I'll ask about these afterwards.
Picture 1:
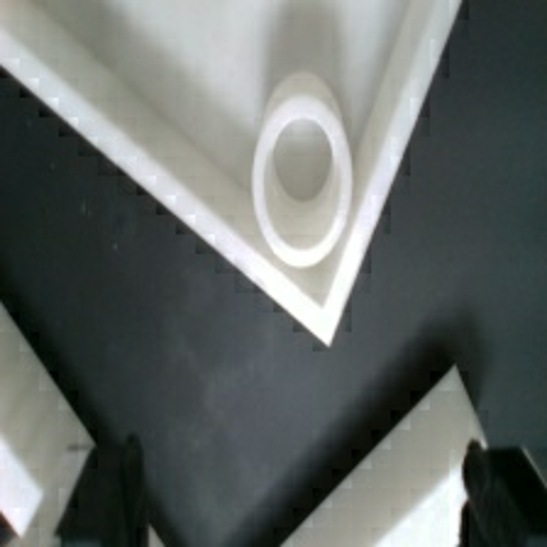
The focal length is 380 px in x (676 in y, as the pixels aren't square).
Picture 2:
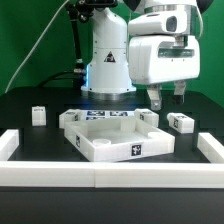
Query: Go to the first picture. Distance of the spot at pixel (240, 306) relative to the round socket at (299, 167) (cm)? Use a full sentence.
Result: As the crow flies, the round socket at (299, 167) to the spot at pixel (240, 306) is 4.5 centimetres.
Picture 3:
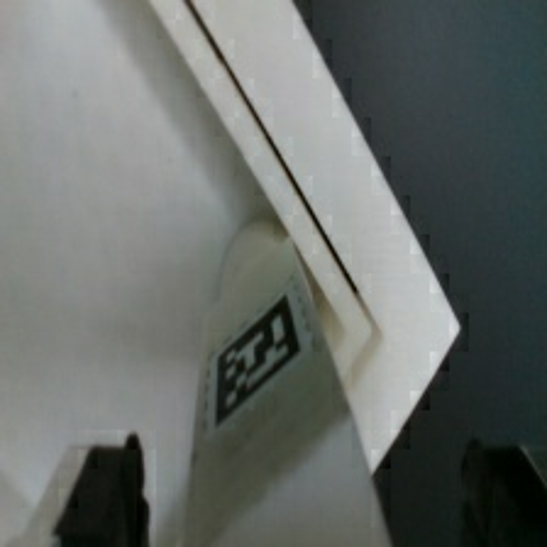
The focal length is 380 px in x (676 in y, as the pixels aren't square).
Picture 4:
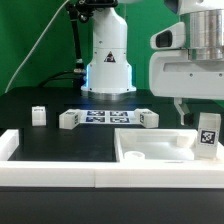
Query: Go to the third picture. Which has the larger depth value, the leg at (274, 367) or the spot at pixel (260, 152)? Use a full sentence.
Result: Of the leg at (274, 367) and the spot at pixel (260, 152), the more distant from the viewpoint is the spot at pixel (260, 152).
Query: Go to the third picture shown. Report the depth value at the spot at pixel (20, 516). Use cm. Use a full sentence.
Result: By my estimate, the spot at pixel (20, 516) is 15.7 centimetres from the camera.
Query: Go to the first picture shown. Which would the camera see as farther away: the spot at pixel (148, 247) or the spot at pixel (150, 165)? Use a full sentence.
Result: Between the spot at pixel (148, 247) and the spot at pixel (150, 165), the greater distance from the camera belongs to the spot at pixel (148, 247).
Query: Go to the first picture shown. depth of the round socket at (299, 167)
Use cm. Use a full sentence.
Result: The camera is separated from the round socket at (299, 167) by 15.4 centimetres.
